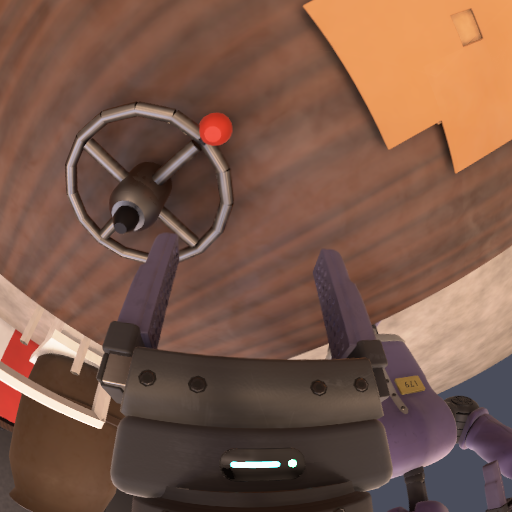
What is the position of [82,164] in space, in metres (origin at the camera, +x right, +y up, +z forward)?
(-0.171, 0.090, 0.214)

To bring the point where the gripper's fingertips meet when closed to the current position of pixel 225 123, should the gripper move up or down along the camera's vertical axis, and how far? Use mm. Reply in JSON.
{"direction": "up", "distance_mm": 93}

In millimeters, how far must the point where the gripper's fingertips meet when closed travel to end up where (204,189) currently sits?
135

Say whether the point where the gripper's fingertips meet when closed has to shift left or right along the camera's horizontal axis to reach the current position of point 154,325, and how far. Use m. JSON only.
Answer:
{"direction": "left", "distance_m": 0.032}

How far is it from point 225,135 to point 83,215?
6.23 inches

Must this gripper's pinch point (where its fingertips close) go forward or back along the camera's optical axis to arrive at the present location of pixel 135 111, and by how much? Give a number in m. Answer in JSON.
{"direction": "forward", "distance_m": 0.030}

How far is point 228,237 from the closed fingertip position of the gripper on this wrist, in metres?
0.15

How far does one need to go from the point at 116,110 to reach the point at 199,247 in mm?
142

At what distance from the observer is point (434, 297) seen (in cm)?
156.2

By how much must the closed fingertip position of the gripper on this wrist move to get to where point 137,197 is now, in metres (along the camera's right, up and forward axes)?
(-0.084, 0.042, 0.050)

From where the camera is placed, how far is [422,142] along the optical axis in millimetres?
206

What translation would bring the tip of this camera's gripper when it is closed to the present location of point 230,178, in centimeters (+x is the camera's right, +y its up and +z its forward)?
(-1.7, 6.0, 7.4)

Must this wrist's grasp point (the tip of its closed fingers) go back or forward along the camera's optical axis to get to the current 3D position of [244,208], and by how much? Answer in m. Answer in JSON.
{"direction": "forward", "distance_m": 0.126}

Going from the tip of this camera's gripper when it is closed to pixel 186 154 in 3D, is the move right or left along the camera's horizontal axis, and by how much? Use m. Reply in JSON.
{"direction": "left", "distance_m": 0.049}

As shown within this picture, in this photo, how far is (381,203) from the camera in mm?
253

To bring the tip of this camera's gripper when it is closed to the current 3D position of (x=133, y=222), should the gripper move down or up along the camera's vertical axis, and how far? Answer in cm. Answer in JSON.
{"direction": "up", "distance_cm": 2.3}

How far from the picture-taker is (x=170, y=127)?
0.657 feet

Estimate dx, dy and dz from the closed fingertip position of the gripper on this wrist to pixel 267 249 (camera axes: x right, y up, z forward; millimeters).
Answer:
(16, 6, 161)

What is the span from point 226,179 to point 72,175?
14.0cm

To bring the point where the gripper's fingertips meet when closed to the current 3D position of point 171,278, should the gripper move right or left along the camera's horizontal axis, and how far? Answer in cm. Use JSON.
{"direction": "left", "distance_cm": 3.4}
